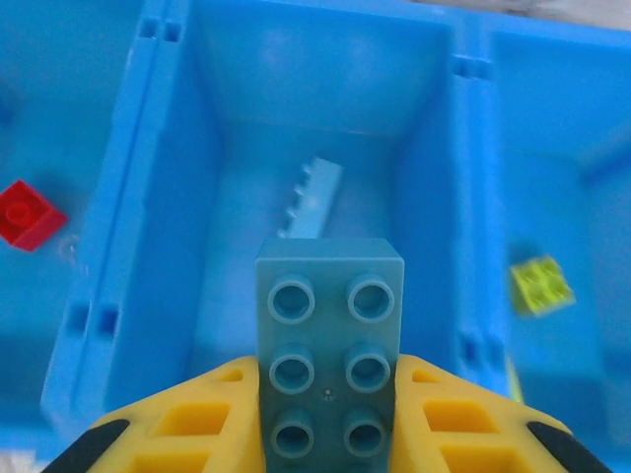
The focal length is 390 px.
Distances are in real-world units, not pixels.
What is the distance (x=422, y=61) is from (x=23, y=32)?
0.752ft

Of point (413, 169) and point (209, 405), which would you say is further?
point (413, 169)

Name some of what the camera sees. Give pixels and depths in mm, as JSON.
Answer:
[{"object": "single red brick", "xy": [30, 211], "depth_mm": 241}, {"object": "held blue brick", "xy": [330, 306], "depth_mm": 81}]

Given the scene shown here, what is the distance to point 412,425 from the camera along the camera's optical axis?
0.062 meters

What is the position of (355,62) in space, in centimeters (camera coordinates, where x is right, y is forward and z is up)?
(2.1, 22.5, 10.2)

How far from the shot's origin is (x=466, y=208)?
0.558 ft

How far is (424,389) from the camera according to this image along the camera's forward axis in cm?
7.3

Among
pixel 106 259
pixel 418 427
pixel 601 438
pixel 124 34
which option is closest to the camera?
pixel 418 427

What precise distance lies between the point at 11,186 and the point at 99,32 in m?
0.112

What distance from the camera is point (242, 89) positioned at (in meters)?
0.253

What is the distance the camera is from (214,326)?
25.3cm

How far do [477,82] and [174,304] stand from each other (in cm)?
19.2

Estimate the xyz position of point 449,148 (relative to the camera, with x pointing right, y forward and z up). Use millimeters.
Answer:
(61, 184, 42)

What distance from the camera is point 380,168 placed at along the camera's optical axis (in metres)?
0.289

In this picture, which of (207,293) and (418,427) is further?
(207,293)

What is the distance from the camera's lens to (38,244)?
0.828 ft

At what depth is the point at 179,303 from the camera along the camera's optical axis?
0.215m

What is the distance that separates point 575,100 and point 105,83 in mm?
306
